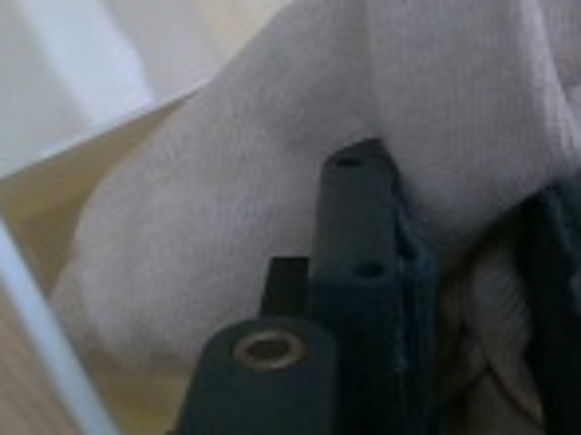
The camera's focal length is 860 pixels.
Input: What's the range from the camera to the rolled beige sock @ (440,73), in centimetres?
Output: roughly 8.5 centimetres
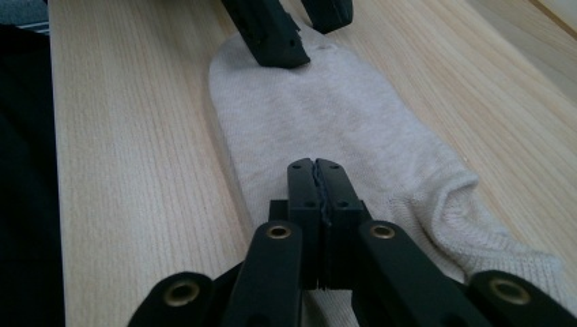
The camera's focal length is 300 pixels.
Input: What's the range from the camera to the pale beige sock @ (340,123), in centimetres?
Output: roughly 10.8 centimetres
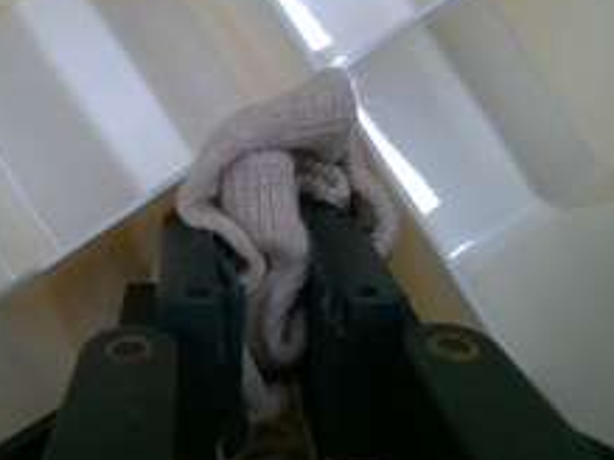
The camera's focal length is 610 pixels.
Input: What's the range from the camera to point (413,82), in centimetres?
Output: roughly 15.1 centimetres
